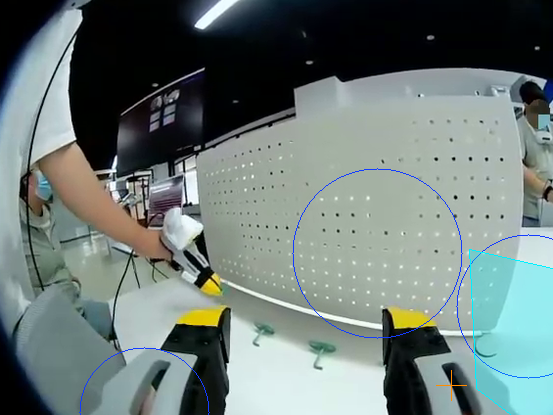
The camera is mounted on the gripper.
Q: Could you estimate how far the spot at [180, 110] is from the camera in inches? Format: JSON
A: {"answer_in": 27.3}
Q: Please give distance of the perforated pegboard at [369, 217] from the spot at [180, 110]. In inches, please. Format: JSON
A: {"answer_in": 30.6}
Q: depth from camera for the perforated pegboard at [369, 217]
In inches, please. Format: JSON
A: {"answer_in": 11.1}
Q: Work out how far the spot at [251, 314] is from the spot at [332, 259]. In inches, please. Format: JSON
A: {"answer_in": 8.4}
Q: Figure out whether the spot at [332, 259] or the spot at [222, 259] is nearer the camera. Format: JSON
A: {"answer": "spot at [332, 259]"}
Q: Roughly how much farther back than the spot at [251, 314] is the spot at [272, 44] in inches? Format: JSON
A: {"answer_in": 65.7}
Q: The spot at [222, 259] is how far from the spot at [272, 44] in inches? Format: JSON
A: {"answer_in": 106.4}
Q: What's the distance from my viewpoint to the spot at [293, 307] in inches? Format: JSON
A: {"answer_in": 15.8}
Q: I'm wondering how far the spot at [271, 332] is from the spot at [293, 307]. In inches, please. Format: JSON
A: {"answer_in": 3.6}
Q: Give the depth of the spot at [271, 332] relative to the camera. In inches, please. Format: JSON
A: {"answer_in": 12.8}
